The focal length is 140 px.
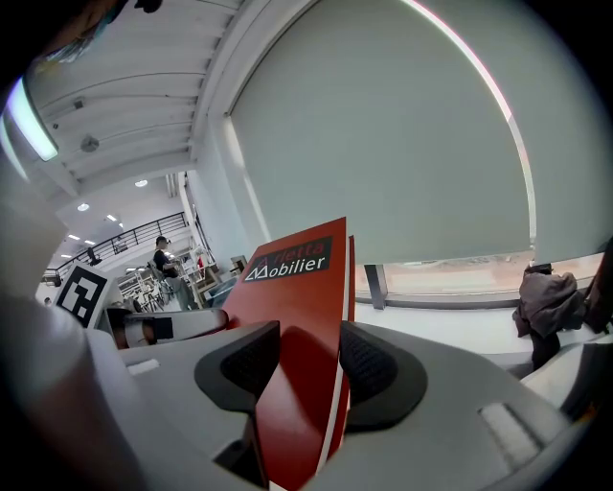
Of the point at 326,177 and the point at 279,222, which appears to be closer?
the point at 326,177

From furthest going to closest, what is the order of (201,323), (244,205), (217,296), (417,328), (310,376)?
(244,205) → (217,296) → (417,328) → (201,323) → (310,376)

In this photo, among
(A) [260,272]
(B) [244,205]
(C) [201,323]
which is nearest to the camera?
(C) [201,323]

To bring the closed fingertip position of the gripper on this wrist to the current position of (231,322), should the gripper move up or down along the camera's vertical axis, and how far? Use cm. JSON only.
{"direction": "down", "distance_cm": 3.2}

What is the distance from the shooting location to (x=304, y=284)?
13.7cm

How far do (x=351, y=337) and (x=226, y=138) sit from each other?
1.843m

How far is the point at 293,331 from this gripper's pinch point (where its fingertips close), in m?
0.020

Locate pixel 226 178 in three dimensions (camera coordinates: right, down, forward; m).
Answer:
(-0.756, -0.671, 1.188)

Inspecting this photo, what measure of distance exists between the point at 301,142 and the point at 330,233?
0.883 meters

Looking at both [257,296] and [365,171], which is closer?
[257,296]

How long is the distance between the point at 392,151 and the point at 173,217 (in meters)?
6.047

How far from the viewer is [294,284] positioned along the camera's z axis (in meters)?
0.141

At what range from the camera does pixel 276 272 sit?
0.521 ft

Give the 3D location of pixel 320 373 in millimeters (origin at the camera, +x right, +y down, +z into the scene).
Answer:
(10, 95, 92)

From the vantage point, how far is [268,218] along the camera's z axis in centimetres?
128.0

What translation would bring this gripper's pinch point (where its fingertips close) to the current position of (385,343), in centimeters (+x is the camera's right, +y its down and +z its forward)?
(5.0, -0.1, -4.0)

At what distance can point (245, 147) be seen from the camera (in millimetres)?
1137

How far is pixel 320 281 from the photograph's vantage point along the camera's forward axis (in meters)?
0.133

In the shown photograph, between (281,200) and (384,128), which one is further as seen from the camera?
(281,200)

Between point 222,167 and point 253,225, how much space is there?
653 millimetres

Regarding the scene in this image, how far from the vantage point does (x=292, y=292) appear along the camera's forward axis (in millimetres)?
137

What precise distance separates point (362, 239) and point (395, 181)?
0.331 metres

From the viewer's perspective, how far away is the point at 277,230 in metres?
1.261

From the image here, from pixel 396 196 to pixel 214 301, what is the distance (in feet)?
4.537

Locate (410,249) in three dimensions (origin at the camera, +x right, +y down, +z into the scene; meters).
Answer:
(0.487, -0.001, 0.599)

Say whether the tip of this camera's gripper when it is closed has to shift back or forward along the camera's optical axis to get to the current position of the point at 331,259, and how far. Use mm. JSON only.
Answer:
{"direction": "forward", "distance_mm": 35}

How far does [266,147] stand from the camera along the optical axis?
0.967 meters
